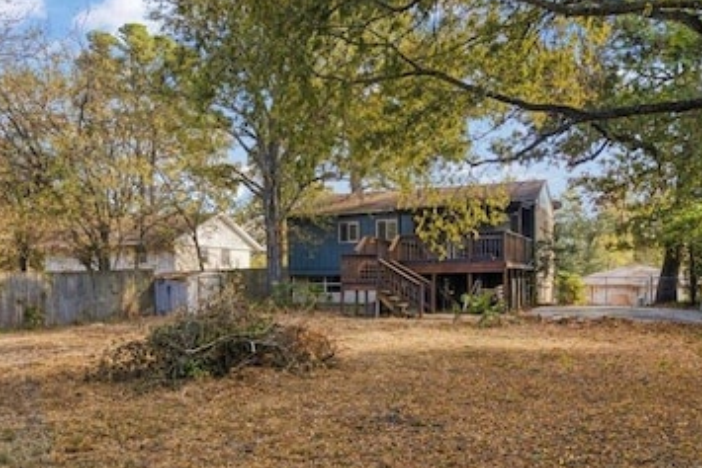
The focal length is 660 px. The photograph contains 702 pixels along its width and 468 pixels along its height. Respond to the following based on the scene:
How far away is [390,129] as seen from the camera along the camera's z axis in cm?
824

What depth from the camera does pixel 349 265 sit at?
804 inches

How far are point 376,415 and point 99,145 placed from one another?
1704 cm

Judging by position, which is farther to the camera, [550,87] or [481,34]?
[550,87]

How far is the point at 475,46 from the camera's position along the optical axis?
793 cm

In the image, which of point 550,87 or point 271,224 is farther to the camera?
point 271,224

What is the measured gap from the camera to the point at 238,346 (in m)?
7.90

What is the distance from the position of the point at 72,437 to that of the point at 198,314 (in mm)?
3220

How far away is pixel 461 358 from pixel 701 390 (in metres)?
3.25

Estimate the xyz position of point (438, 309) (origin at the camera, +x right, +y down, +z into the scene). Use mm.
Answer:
(2872, 2573, 22222)

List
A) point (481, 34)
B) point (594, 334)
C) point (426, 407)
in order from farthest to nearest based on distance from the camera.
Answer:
point (594, 334) > point (481, 34) > point (426, 407)

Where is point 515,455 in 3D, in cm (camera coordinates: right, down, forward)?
(110, 151, 443)

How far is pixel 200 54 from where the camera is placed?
59.8 feet

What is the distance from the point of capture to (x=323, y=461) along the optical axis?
4327mm

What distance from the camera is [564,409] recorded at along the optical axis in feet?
19.4

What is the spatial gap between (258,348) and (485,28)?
451cm

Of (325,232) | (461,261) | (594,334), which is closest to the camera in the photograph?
(594,334)

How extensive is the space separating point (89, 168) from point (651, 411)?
1805cm

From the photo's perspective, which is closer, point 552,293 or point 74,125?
point 74,125

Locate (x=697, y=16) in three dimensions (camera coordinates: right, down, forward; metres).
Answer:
(3.10, -1.94, 6.38)

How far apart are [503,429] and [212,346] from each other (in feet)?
12.3

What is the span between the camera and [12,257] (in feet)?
67.0

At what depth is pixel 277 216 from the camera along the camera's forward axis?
72.4ft
